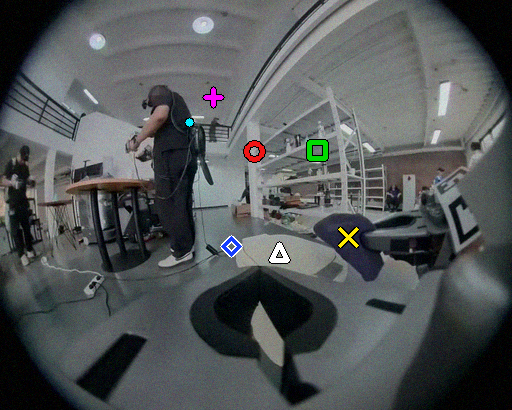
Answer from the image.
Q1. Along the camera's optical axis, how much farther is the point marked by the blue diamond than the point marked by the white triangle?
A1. around 1.01 metres

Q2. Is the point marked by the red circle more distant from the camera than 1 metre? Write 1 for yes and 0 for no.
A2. 1

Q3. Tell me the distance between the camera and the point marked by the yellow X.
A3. around 0.17 metres

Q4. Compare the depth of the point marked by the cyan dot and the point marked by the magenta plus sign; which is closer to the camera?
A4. the point marked by the cyan dot

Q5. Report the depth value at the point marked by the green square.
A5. around 1.53 metres

